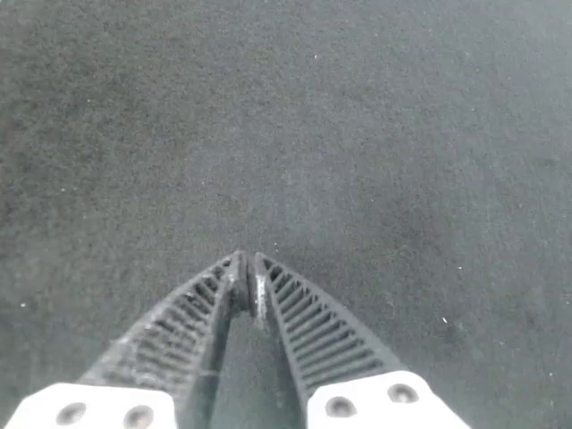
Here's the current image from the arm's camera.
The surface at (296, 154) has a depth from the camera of 17.3 cm.
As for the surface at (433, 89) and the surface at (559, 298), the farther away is the surface at (433, 89).
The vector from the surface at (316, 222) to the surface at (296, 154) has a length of 3.1 cm.
